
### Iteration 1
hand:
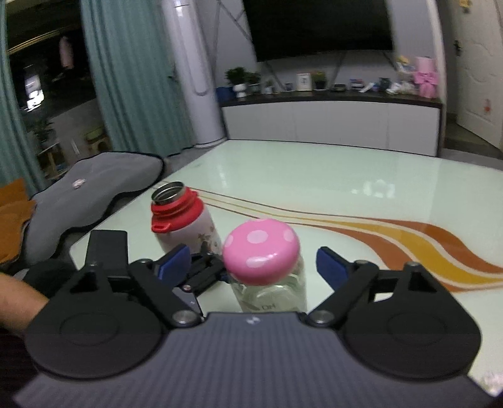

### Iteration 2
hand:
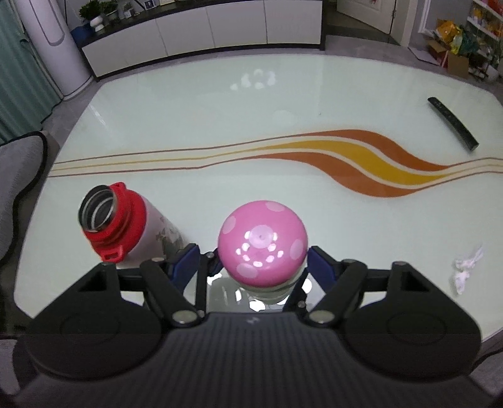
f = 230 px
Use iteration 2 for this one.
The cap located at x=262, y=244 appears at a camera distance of 15cm.
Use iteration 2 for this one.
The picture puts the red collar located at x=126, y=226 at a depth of 18cm.
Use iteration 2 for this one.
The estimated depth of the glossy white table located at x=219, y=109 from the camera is 43cm.
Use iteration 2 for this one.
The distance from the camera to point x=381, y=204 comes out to 30cm.
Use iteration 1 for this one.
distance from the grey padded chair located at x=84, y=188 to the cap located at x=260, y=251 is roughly 116cm
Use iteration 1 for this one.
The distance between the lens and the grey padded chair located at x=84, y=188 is 95cm.
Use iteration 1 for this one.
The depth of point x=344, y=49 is 147cm.
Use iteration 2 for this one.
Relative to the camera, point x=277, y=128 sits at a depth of 39cm.
